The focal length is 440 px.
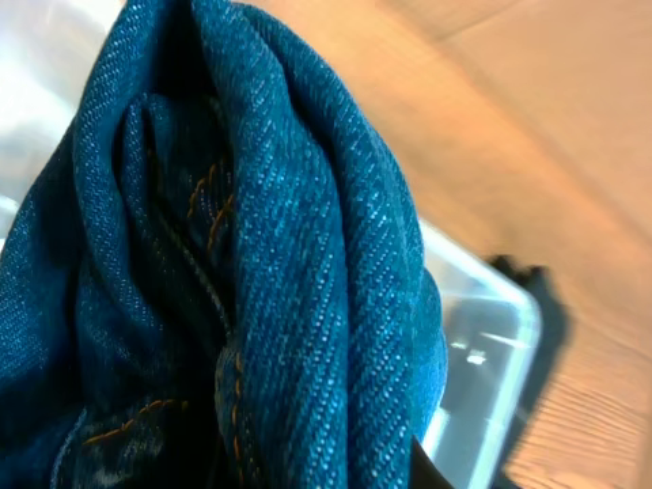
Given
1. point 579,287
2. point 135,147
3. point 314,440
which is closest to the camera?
point 314,440

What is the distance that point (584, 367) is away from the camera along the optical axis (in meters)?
0.668

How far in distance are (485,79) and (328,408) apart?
0.505m

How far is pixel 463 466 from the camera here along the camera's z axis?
0.311 m

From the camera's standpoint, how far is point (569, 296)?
0.635 meters

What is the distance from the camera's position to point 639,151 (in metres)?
0.569

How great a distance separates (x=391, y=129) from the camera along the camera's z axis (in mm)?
434

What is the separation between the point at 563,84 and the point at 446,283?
0.308 metres

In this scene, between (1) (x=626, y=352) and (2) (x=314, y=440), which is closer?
(2) (x=314, y=440)

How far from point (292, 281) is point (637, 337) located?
0.887 m

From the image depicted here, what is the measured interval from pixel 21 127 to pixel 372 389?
0.948 feet

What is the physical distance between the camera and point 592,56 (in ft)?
1.423

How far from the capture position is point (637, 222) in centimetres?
74.6

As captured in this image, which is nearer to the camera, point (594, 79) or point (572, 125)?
point (594, 79)

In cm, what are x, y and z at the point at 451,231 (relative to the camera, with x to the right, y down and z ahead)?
(13.4, -1.4, 48.8)

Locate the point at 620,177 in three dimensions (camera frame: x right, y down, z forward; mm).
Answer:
(401, -92, 634)

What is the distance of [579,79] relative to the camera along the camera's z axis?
465 millimetres

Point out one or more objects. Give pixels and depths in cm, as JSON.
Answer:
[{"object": "container", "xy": [489, 345], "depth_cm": 32.8}, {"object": "jeans", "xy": [260, 245], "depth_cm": 6.7}]
